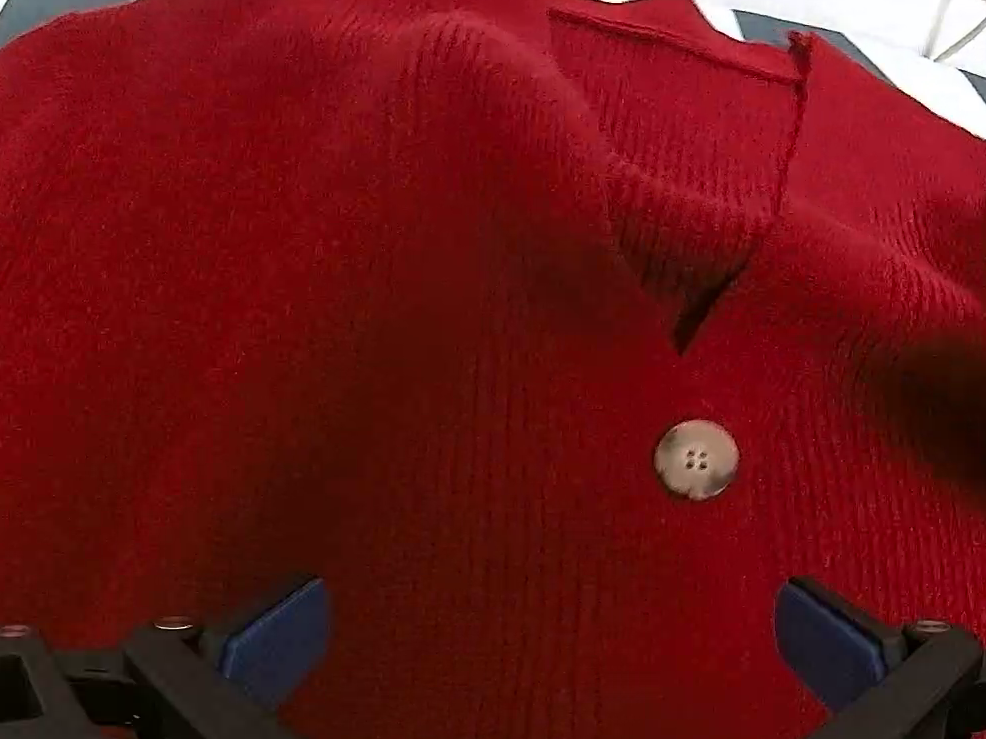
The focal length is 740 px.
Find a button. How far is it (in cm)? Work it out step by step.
Pixel: (695, 461)
Endpoints: (655, 449), (737, 470)
Size in the image = √((737 - 655)² + (470 - 449)²) = 85 px
True size ≈ 2.5 cm
Depth = focal length × true size / size in the image = 740 × 2.5 / 85 = 21.8 cm
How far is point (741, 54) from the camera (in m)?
0.344
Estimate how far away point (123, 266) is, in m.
0.214
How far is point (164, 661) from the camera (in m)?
0.081
